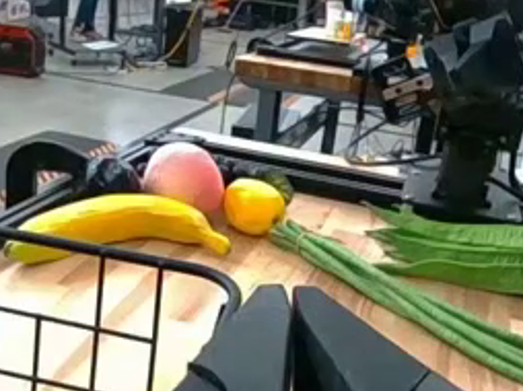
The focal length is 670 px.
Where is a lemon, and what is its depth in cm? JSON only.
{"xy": [256, 204], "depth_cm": 61.5}
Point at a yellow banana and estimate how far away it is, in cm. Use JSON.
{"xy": [108, 219], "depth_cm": 55.8}
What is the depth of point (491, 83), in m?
0.597
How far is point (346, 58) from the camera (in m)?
1.863
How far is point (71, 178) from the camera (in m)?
0.667
